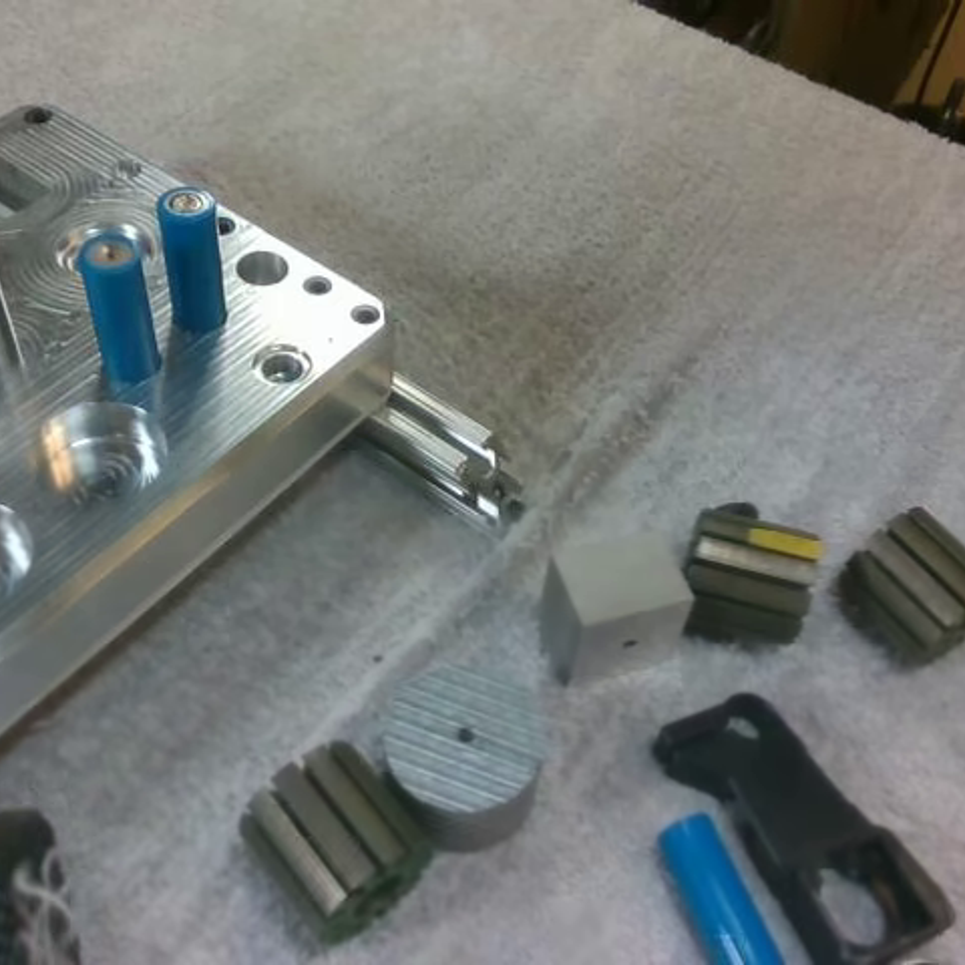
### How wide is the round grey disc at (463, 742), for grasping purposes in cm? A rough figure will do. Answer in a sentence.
The width of the round grey disc at (463, 742) is 5 cm.

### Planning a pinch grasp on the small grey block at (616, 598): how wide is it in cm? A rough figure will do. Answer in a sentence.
The width across the small grey block at (616, 598) works out to 5 cm.

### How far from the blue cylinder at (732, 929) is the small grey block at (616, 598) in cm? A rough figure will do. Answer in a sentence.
A straight line from the small grey block at (616, 598) to the blue cylinder at (732, 929) would be 10 cm long.

